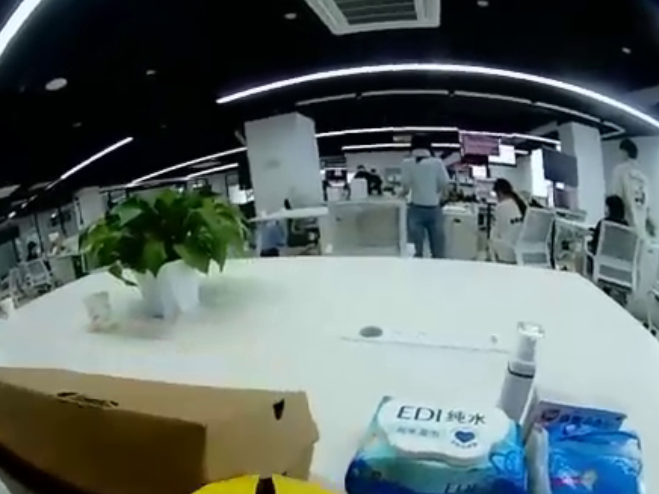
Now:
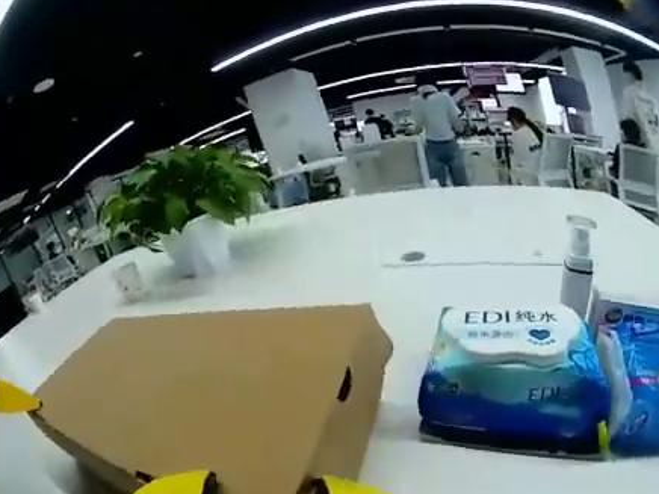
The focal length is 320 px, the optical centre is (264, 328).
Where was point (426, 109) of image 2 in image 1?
[416, 173]
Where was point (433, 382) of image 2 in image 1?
[358, 468]
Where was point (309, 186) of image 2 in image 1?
[289, 232]
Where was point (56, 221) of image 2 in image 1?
[40, 222]
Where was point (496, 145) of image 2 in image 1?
[479, 213]
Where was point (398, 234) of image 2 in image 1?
[361, 306]
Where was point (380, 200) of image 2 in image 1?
[352, 264]
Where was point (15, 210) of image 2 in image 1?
[3, 203]
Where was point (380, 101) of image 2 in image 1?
[373, 156]
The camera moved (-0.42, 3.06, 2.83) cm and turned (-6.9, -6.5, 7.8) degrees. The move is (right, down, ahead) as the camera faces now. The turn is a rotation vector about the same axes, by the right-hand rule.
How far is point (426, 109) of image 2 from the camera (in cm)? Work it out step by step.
Match in image 1: (416, 173)
Lens distortion: too large to triangulate
Depth by eye ≈ 190.9 cm
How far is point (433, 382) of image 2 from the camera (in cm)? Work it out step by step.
Match in image 1: (358, 468)
Lens distortion: too large to triangulate
Depth by eye ≈ 18.7 cm
